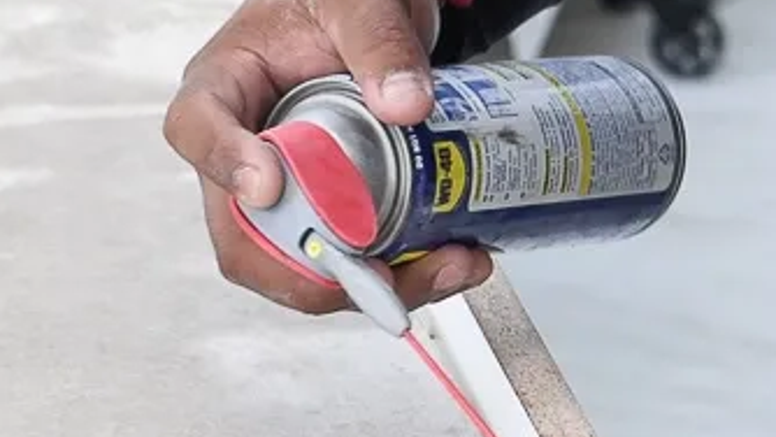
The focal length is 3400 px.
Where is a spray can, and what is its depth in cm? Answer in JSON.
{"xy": [470, 168], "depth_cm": 109.4}
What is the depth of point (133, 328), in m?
1.220
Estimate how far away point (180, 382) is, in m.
1.183
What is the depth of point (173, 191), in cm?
133.5
